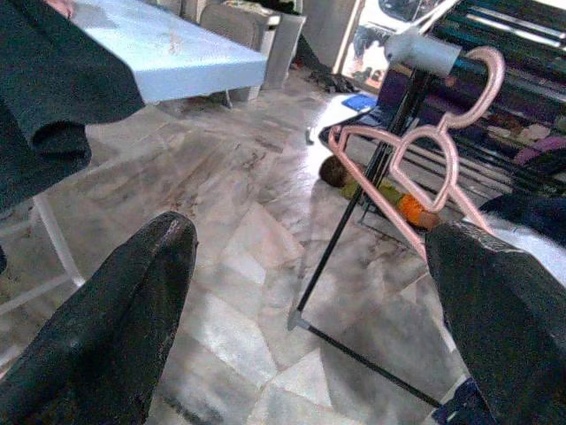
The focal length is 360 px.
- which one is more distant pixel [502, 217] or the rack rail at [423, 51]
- pixel [502, 217]
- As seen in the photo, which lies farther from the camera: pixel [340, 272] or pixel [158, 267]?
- pixel [340, 272]
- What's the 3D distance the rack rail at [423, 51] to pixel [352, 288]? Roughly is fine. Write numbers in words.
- eight hundred seventy millimetres
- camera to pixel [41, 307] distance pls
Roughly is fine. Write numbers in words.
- eight hundred five millimetres
